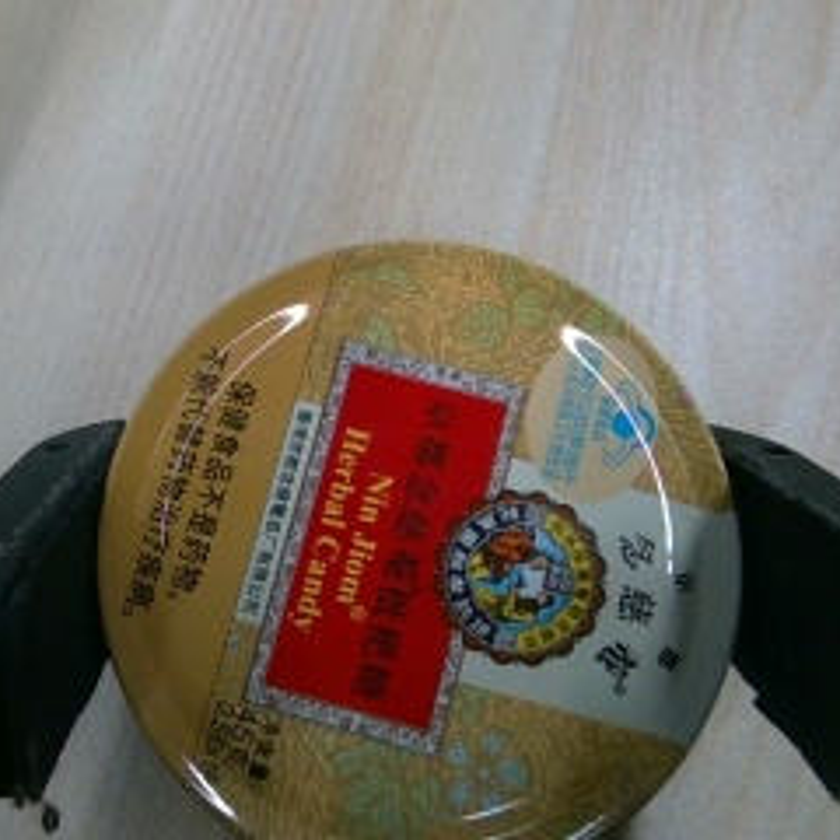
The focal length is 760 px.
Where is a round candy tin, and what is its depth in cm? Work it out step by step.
Pixel: (421, 537)
Edge pixels: (103, 540), (736, 540)
Span in pixels = 736 - 103 = 633 px
True span ≈ 6.3 cm
Depth = focal length * true span / span in pixels = 760 * 6.3 / 633 = 7.6 cm
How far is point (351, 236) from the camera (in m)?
0.114
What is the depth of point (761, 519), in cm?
7.9
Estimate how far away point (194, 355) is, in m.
0.076
